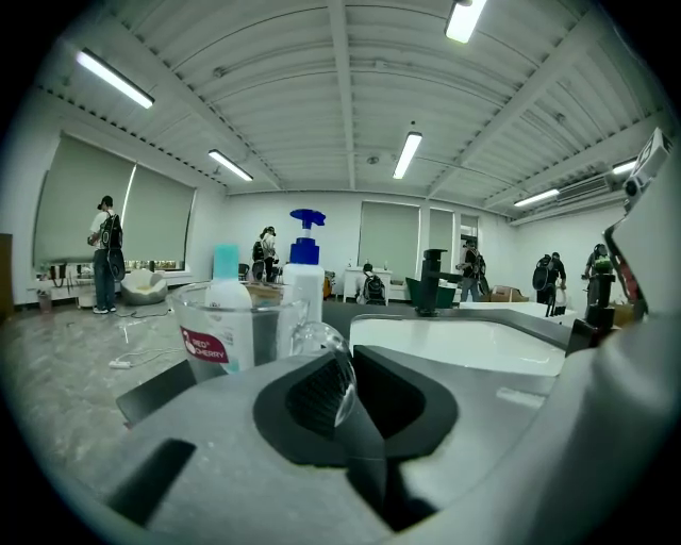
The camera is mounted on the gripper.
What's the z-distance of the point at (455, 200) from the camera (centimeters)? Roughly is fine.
356
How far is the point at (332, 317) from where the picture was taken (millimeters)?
400
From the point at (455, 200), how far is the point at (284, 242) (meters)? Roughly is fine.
4.69
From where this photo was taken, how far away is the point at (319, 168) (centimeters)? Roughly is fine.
322
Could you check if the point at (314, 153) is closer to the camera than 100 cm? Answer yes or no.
no
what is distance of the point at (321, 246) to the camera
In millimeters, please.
4094
